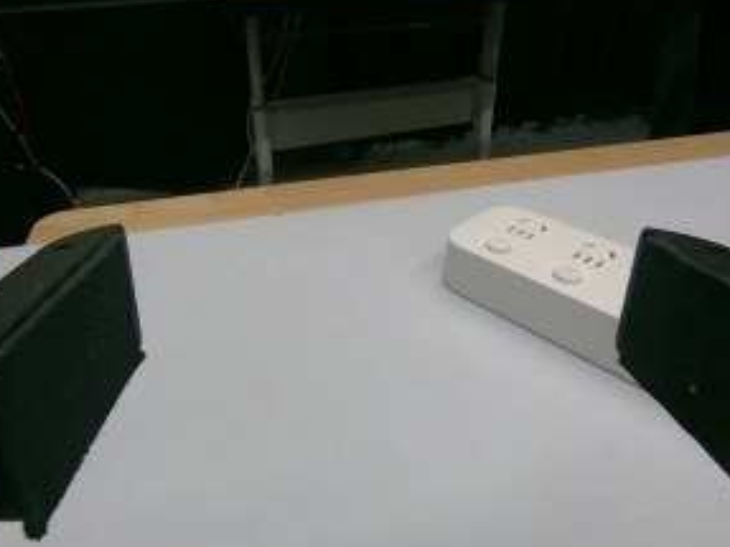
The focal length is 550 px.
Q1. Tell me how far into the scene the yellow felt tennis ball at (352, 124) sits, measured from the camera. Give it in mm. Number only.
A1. Not visible.

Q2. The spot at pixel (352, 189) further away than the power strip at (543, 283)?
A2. Yes.

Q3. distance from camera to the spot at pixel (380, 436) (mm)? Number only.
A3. 244

